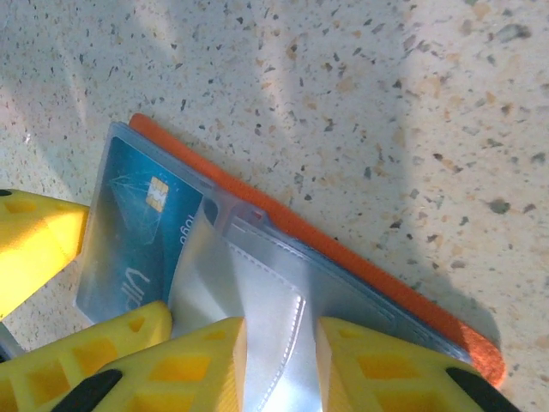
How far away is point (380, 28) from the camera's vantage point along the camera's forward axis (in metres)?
0.084

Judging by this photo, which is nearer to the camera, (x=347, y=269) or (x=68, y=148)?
(x=347, y=269)

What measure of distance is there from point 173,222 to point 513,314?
0.100m

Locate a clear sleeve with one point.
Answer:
(257, 287)

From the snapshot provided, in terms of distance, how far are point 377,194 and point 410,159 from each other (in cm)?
1.2

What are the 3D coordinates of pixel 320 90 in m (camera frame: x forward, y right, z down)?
(0.095, 0.013, -0.034)

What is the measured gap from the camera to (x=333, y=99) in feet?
0.305

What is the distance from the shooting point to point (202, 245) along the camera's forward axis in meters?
0.106

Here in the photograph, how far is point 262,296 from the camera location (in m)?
0.098

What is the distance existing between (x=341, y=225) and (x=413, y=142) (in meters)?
0.029

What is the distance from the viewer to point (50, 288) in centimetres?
19.5

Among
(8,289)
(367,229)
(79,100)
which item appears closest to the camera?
(367,229)

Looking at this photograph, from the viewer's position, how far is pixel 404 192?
0.280 feet

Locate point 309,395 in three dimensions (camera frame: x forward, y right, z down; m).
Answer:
(0.096, 0.010, 0.054)

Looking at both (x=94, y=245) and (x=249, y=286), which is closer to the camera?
(x=249, y=286)

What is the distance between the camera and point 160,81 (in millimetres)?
129

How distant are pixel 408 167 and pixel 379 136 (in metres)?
0.011

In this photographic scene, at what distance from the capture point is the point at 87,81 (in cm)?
15.5
